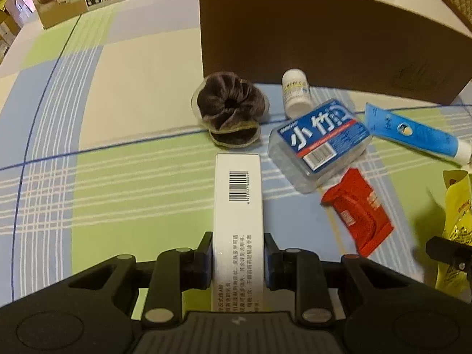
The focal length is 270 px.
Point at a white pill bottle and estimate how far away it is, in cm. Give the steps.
Pixel: (297, 100)
Opposite edges: (282, 96), (309, 90)
Size in the image = sqrt((309 - 282)^2 + (96 - 90)^2) = 28 px
Actual size ≈ 2.7 cm
Distance = focal length * actual size / size in the image = 270 * 2.7 / 28 = 26.0 cm
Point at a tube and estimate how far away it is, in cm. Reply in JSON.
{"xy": [385, 124], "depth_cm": 27.4}
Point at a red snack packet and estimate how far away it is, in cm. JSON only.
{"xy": [353, 199], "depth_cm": 20.5}
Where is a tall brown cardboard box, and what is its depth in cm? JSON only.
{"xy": [353, 18], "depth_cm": 20.6}
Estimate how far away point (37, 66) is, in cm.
30.0
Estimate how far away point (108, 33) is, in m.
0.333
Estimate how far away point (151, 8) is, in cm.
36.7
